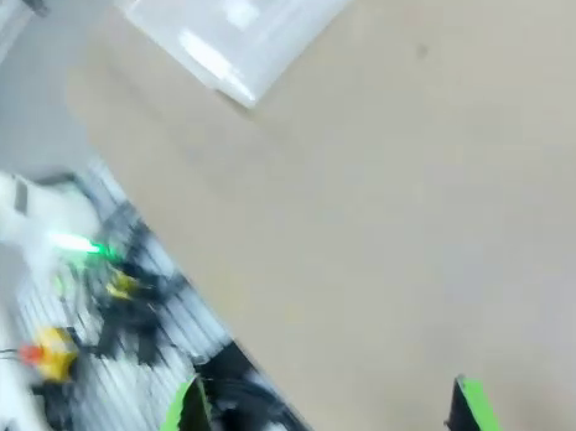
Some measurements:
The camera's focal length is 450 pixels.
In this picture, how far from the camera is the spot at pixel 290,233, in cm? 45.2 cm.
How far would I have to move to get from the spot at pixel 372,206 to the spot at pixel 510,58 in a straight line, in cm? 20.6 cm.
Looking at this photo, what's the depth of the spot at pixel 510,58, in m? 0.389 m.
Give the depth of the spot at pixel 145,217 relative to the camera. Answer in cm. 55.9 cm.
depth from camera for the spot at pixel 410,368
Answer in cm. 36.1 cm.
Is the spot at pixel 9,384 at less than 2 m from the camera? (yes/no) Yes.
